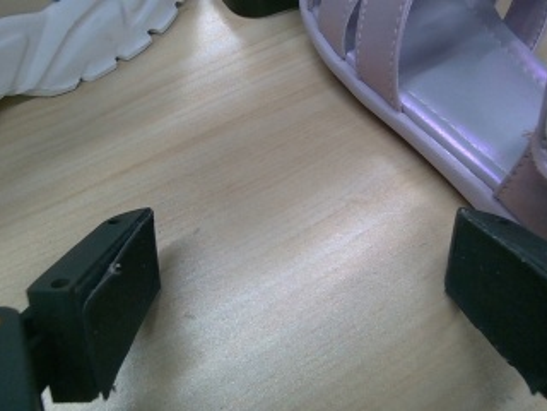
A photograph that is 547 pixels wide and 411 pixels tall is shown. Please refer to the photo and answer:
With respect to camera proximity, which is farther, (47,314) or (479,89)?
(479,89)

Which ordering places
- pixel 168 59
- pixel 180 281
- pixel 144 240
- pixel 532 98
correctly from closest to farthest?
pixel 144 240
pixel 180 281
pixel 532 98
pixel 168 59

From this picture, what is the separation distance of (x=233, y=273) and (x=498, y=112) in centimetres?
10.0

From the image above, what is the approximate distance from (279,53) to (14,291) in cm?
12.2

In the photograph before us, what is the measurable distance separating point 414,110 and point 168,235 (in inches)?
3.33

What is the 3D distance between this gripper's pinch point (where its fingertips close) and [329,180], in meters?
0.020

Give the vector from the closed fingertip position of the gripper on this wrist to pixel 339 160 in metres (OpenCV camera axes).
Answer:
(0.014, -0.023, 0.011)

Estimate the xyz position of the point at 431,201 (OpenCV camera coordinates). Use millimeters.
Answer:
(50, -1, 118)

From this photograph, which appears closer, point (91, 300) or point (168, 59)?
point (91, 300)

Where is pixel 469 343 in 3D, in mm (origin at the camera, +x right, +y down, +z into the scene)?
(51, 36, 97)

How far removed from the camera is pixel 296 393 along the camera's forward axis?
0.091 metres

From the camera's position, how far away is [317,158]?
125 mm

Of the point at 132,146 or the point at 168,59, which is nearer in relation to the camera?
the point at 132,146

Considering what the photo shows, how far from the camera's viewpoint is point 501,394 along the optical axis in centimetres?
9.1

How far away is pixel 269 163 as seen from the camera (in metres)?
0.124

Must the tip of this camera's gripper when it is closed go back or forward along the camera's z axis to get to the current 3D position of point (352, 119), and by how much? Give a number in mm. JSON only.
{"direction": "forward", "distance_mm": 20}

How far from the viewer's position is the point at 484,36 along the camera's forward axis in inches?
5.33

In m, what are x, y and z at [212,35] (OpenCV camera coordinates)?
(-0.025, -0.071, 0.153)

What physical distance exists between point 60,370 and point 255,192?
0.072m

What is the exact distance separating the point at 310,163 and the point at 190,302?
0.058 m

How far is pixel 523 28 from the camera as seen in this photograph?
134 mm

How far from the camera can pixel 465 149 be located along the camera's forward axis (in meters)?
0.108

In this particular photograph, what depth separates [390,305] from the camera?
0.335 feet

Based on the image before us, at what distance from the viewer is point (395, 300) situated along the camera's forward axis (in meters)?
0.103

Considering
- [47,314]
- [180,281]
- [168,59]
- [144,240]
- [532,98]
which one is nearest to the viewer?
[47,314]

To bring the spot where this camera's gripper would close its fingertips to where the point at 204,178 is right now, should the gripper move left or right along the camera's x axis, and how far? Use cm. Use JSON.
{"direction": "left", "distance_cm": 3.0}

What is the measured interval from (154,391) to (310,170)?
0.078 m
